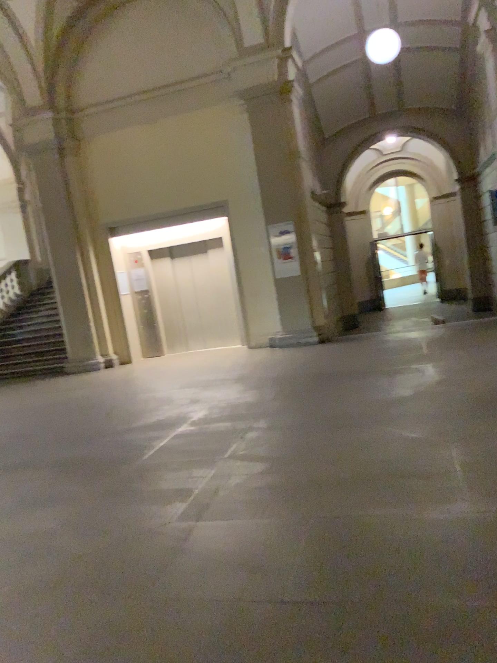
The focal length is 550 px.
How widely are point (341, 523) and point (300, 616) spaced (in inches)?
28.7

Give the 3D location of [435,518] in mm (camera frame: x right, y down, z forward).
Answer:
(902, 916, 2668)

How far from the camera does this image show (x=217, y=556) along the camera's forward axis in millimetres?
2619

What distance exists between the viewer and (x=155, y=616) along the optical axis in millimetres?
2232

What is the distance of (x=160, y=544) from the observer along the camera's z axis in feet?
9.34

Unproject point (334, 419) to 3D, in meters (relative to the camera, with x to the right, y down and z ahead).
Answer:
(0.71, 0.75, 4.60)

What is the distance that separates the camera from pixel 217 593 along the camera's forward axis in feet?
7.62

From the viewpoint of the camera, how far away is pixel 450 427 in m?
3.90

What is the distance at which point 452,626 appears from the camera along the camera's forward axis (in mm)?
1910

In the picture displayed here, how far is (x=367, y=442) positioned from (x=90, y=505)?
192cm

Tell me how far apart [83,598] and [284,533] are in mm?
982

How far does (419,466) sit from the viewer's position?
10.9ft

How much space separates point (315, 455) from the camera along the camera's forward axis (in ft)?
12.5

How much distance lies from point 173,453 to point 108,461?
1.73ft

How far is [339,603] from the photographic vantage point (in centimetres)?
213

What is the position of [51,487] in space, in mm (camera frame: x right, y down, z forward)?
(-1435, 1142, 3982)
